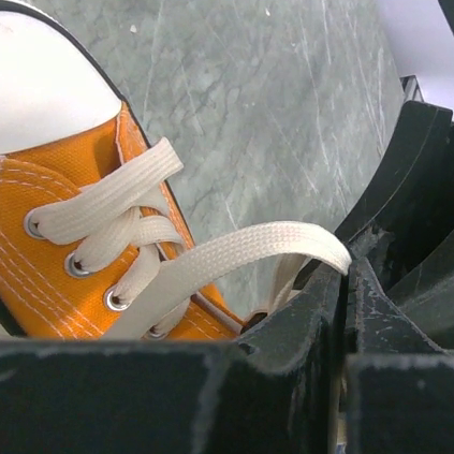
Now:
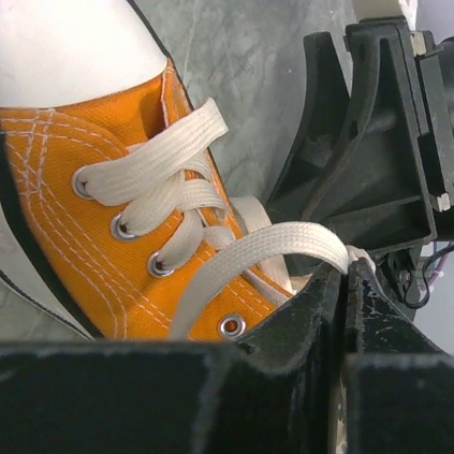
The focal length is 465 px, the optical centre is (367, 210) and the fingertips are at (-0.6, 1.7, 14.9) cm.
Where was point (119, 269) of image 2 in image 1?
[74, 305]
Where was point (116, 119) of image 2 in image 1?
[68, 162]
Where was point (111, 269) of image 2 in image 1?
[66, 306]
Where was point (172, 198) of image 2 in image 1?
[126, 234]
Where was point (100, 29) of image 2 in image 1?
[51, 78]
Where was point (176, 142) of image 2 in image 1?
[128, 179]
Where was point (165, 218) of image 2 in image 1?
[120, 253]
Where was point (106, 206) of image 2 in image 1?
[59, 245]
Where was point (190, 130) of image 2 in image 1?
[142, 168]
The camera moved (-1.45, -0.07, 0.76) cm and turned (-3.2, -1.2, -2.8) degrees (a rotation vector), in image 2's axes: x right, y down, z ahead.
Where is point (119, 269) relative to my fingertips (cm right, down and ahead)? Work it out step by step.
Same point in image 1: (74, 305)
Lens distortion: small
With the camera's turn undone = (74, 305) rotated by (3.2, 1.2, 2.8) degrees = (86, 263)
Shift in x = 86 - 119 = -33 px
Pixels from centre = 86 - 367 = -281 px
Depth = (focal length * move right - pixels from centre * move ahead) / shift = (465 * (-1.45) - (-281) * 0.76) / (-33) = (-674.25 - (-213.56)) / (-33) = -460.69 / (-33) = 14.0 cm
Right of the camera = (x - centre x) * depth / focal length = (119 - 367) * 14.0 / 465 = -7.5 cm
Down from the camera = (y - centre y) * depth / focal length = (269 - 210) * 14.0 / 465 = 1.8 cm
Offset = (right, down, depth) - fingertips = (-7.5, 1.8, 14.0) - (-0.6, 1.7, 14.9) = (-6.9, 0.1, -0.9) cm
Between the fingers? no
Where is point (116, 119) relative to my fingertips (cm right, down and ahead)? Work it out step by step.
Same point in image 1: (68, 162)
Lens distortion: small
With the camera's turn undone = (68, 162) rotated by (3.2, 1.2, 2.8) degrees = (83, 122)
Shift in x = 83 - 116 = -33 px
Pixels from centre = 83 - 367 = -284 px
Depth = (focal length * move right - pixels from centre * move ahead) / shift = (465 * (-1.45) - (-284) * 0.76) / (-33) = (-674.25 - (-215.84)) / (-33) = -458.41 / (-33) = 13.9 cm
Right of the camera = (x - centre x) * depth / focal length = (116 - 367) * 13.9 / 465 = -7.5 cm
Down from the camera = (y - centre y) * depth / focal length = (119 - 210) * 13.9 / 465 = -2.7 cm
Offset = (right, down, depth) - fingertips = (-7.5, -2.7, 13.9) - (-0.6, 1.7, 14.9) = (-6.9, -4.4, -1.0) cm
Between the fingers? no
